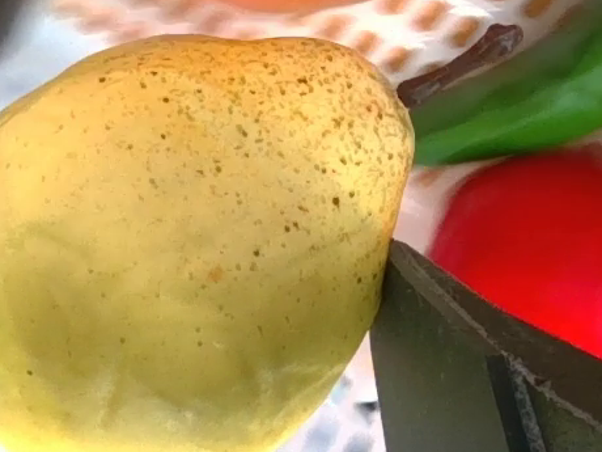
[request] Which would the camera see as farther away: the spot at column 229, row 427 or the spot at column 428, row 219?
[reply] the spot at column 428, row 219
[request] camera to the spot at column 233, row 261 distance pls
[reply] roughly 11.5 cm
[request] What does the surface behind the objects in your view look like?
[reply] Pale, with rows of orange-brown spots or holes.
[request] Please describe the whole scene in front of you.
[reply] A yellow pear with brown speckles and a short brown stem fills much of the view, very close to the camera. A dark gripper finger is next to it at the lower right. Behind them are a blurry glossy green object and a smooth bright red one, over a pale surface with a pattern of orange-brown spots.
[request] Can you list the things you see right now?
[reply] A pear, something green, something red, and a dark gripper finger.
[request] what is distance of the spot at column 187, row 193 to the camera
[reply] roughly 11.5 cm
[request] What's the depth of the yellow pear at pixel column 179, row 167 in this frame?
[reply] roughly 11.5 cm
